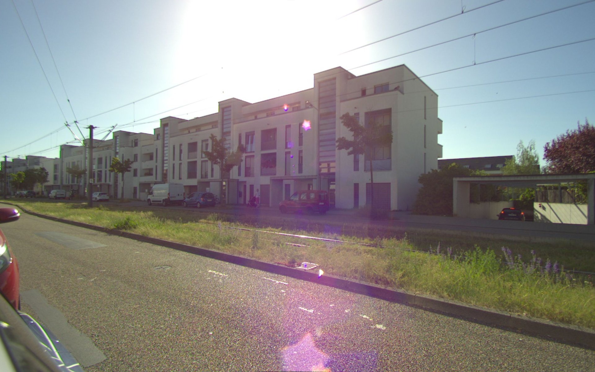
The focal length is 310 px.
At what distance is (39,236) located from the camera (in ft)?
32.5

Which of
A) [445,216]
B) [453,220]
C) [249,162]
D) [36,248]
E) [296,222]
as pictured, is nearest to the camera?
[36,248]

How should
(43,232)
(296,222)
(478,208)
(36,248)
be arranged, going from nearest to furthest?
(36,248) < (43,232) < (296,222) < (478,208)

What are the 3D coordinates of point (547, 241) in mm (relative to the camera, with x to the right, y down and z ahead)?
(8025, 1745, 9762)

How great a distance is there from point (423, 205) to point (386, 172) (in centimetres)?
501

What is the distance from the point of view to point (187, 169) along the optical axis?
150 ft

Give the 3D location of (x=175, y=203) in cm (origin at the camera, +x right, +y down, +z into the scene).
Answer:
(-1307, 203, 3456)

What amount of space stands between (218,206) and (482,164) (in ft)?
189

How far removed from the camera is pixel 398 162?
25650 mm

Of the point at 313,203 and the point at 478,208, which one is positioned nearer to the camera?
the point at 313,203

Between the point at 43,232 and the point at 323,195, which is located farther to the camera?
the point at 323,195

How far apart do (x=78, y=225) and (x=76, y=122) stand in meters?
17.4

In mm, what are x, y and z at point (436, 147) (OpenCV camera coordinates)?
(16023, -4086, 34460)

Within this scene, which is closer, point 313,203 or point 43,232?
point 43,232

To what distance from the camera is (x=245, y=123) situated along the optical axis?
37591 mm

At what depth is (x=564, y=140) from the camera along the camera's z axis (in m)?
24.1

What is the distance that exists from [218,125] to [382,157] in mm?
22684

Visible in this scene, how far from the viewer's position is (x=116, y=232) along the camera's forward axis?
10260 mm

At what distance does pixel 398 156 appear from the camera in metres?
25.7

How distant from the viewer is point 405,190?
26827mm

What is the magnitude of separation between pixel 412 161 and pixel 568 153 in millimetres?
11101

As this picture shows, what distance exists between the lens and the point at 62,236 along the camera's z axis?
32.6 feet

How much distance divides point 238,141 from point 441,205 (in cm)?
2505
